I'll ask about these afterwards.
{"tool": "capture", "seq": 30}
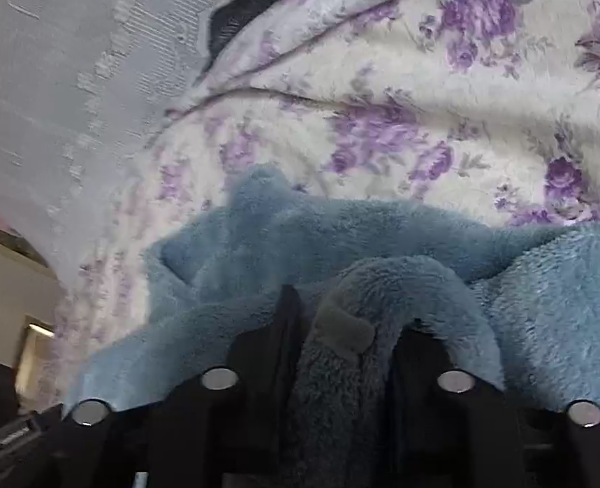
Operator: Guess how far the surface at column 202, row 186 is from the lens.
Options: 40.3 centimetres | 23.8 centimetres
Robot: 40.3 centimetres
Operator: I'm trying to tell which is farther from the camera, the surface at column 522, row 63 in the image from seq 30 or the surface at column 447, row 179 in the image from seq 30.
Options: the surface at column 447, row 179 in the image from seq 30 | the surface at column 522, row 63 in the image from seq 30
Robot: the surface at column 447, row 179 in the image from seq 30
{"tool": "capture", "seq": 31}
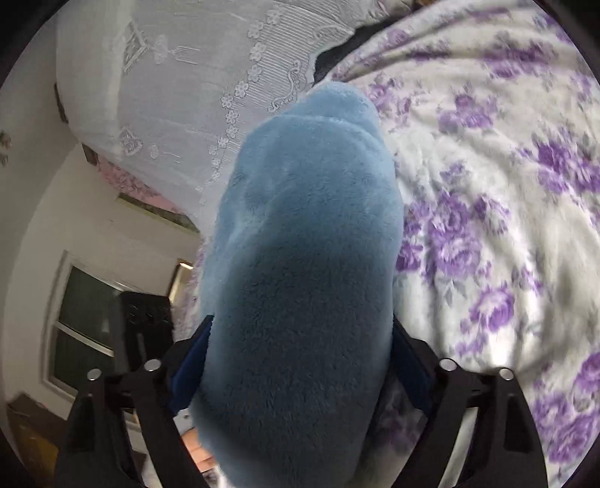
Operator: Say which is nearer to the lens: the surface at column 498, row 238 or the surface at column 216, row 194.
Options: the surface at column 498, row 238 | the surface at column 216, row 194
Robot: the surface at column 498, row 238
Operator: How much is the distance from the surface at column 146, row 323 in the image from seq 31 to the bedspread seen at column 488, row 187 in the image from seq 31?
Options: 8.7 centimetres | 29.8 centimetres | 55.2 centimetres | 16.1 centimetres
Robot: 29.8 centimetres
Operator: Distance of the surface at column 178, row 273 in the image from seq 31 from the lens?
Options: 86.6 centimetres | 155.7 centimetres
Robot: 155.7 centimetres
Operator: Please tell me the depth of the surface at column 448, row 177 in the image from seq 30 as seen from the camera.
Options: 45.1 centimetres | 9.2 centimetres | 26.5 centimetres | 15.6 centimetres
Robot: 15.6 centimetres
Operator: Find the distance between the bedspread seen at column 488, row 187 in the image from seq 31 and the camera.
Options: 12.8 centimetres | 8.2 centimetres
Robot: 8.2 centimetres
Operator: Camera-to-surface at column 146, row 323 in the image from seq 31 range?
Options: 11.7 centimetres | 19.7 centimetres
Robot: 19.7 centimetres
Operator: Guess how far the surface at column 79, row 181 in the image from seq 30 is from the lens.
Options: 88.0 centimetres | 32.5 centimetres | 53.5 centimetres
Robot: 88.0 centimetres
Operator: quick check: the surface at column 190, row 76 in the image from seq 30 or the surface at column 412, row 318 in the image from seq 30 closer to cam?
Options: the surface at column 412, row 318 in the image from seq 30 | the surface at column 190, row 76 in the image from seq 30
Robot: the surface at column 412, row 318 in the image from seq 30
